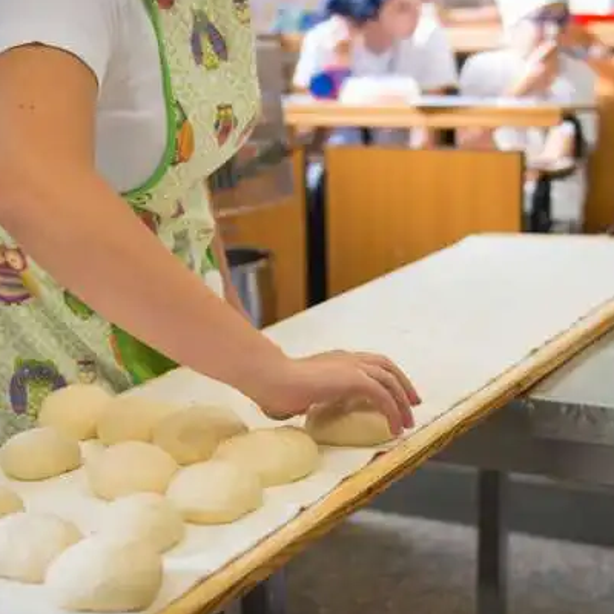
Can you tell how far the student in background seen at [536, 80] is from the camera? Use feet. Round it. Leave out the unit.
Answer:
15
Who is nearer to the camera, the surface at [395, 209] or the surface at [23, 132]?
Answer:
surface at [23, 132]
What's the depth to the raw dough ball seen at [106, 576]? Use feet. Round it. Leave out the unit.
Answer:
6
What depth would a depth sensor at the camera report for the surface at [597, 402]? Use feet. Round it. Leave out the unit.
Answer:
7
how far is the surface at [597, 402] from the student in background seen at [536, 80] in real life
Use feet. Round it. Leave out the unit.
Answer:
8
Need depth of the surface at [60, 22] from the camera. Use feet. Round it. Leave out the unit.
Answer:
6
